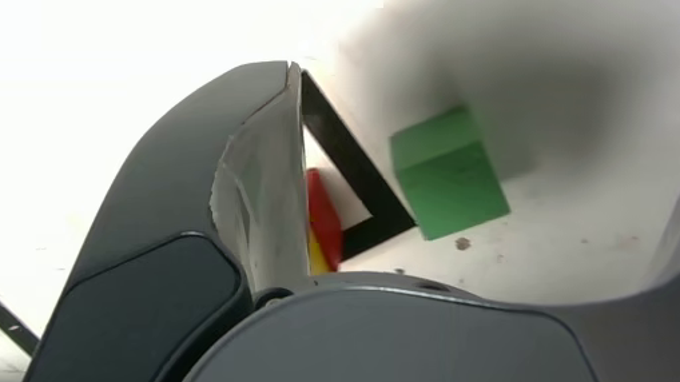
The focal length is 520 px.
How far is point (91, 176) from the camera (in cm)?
29.8
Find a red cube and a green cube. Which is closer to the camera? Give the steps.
Red cube: pixel (325, 211), depth ~ 27.2 cm
Green cube: pixel (448, 171), depth ~ 22.3 cm
Compare the depths: 22.3 < 27.2
Answer: green cube
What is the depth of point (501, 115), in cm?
25.1
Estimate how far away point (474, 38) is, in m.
0.24
